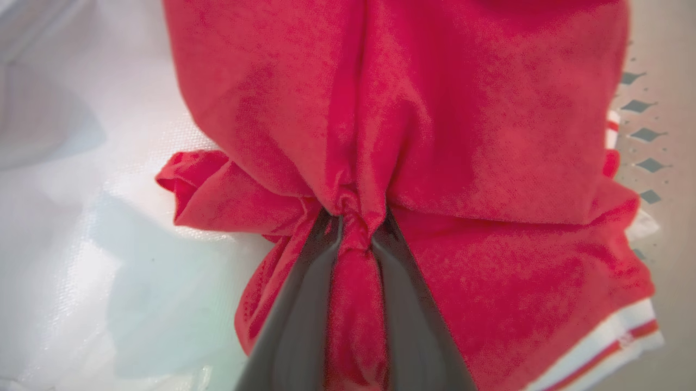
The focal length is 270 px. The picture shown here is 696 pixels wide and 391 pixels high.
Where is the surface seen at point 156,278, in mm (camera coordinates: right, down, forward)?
(-93, 44, 124)

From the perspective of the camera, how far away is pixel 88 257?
0.109m

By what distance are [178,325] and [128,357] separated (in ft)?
0.087

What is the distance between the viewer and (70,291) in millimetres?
106

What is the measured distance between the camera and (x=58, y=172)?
0.284ft

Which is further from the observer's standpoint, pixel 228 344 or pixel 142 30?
pixel 228 344

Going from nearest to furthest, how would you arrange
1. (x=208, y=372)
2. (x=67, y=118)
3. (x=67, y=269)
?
(x=67, y=118) < (x=67, y=269) < (x=208, y=372)

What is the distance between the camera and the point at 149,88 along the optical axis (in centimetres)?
9.5

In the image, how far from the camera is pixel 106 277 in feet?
0.377

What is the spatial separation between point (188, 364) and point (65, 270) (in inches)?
2.70

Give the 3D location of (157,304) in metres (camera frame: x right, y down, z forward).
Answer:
(-0.093, 0.057, 0.125)

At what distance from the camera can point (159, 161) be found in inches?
4.49

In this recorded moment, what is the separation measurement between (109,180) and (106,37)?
0.179 ft

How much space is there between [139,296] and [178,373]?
0.137ft

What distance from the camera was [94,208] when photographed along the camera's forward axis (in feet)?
0.349

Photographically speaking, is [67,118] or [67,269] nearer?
[67,118]

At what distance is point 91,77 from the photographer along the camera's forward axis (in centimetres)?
8.0
